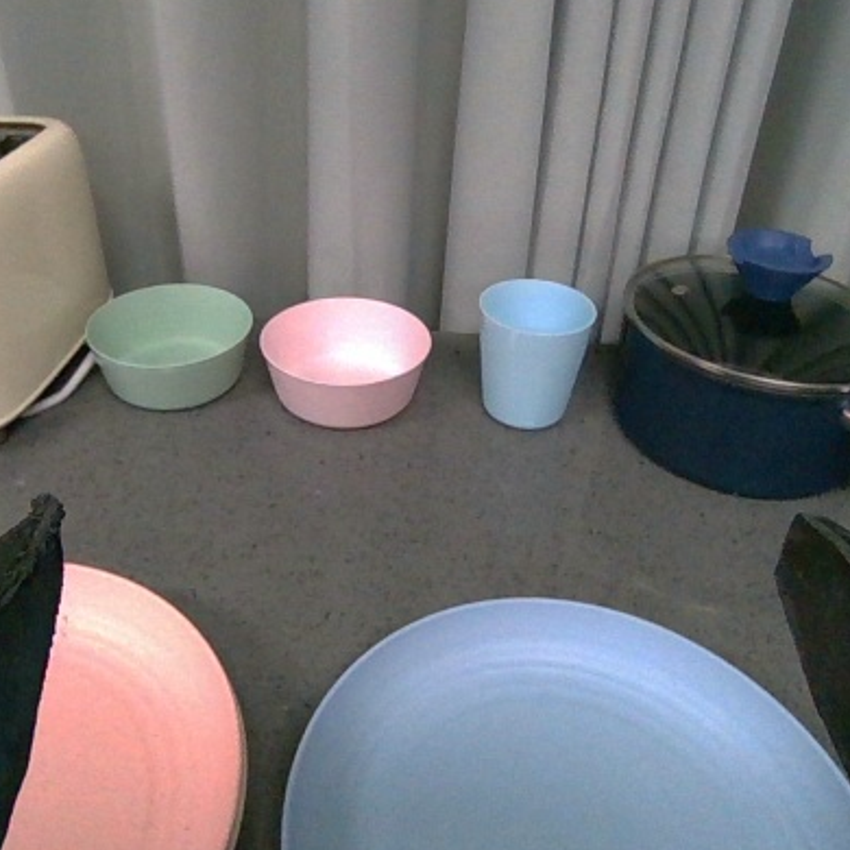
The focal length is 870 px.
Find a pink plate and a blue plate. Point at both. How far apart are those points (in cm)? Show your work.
Pink plate: pixel (136, 705), depth ~ 38.0 cm
Blue plate: pixel (580, 746), depth ~ 37.6 cm
Gap in the image plane ~ 19.5 cm
Depth gap = 38.0 - 37.6 = 0.4 cm
Straight-line distance = sqrt(gap in the image plane**2 + depth gap**2) = sqrt(19.5**2 + 0.4**2) = 19.5 cm
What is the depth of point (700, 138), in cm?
57.8
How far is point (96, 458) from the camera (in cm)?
54.9
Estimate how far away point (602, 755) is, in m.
0.37
